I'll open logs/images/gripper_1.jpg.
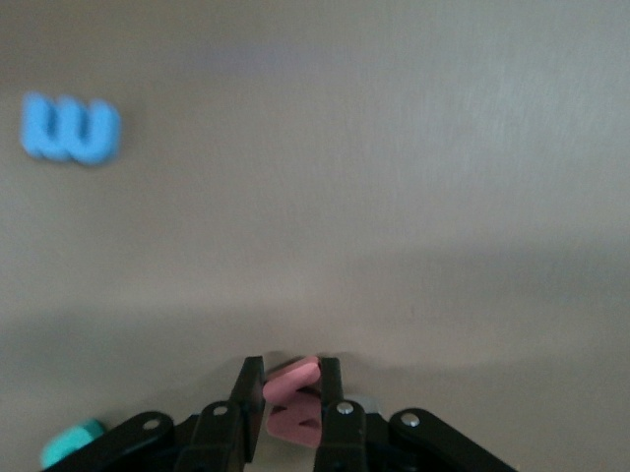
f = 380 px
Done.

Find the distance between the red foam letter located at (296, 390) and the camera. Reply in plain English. I'd say 15.4 cm.
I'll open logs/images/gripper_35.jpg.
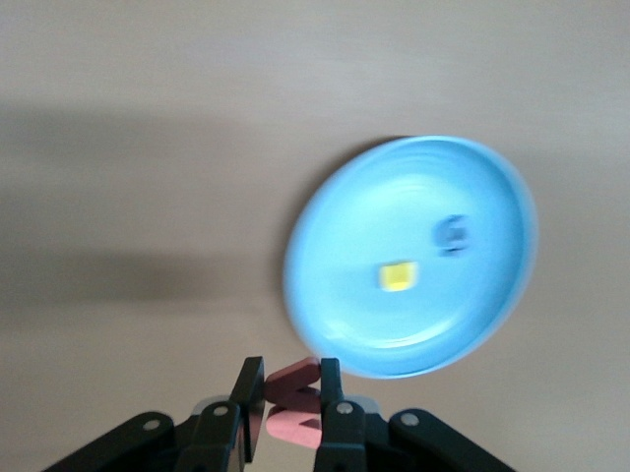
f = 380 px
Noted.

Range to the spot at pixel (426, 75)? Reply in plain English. Roughly 26.4 cm.
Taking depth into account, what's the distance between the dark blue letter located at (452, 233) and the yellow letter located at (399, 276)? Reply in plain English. Straight line: 5.5 cm.
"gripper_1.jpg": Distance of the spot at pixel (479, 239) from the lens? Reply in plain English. 16.3 cm, roughly.
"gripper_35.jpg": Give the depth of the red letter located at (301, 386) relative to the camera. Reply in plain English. The red letter located at (301, 386) sits about 14.8 cm away.
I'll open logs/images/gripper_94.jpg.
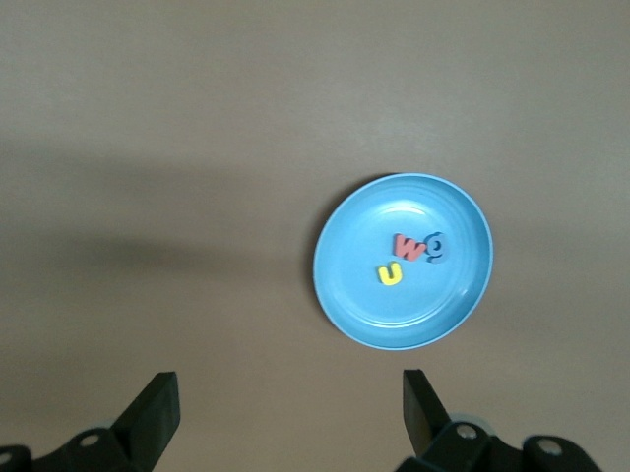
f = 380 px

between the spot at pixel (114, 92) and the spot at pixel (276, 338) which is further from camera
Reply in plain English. The spot at pixel (276, 338) sits farther back.
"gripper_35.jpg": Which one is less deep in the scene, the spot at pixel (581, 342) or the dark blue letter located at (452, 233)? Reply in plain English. The dark blue letter located at (452, 233) is closest.
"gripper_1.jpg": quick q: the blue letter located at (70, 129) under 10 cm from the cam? Nope
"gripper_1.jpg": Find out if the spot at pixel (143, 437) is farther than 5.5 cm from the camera Yep
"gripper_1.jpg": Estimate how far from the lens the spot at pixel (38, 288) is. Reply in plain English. Around 16.9 cm.
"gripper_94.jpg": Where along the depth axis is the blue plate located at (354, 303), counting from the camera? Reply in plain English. The blue plate located at (354, 303) sits about 42.2 cm away.
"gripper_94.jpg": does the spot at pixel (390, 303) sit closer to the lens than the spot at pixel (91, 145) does Nope
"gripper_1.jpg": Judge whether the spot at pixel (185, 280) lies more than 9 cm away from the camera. Yep
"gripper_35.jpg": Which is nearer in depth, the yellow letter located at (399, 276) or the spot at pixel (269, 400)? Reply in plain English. Looks like the spot at pixel (269, 400).
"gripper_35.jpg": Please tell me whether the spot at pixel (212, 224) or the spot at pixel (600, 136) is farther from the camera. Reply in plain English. The spot at pixel (600, 136) lies farther out.
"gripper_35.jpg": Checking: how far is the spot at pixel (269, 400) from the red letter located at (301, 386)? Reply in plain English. Somewhere around 1.3 cm.
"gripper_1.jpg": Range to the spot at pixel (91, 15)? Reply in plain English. Roughly 16.6 cm from the viewpoint.
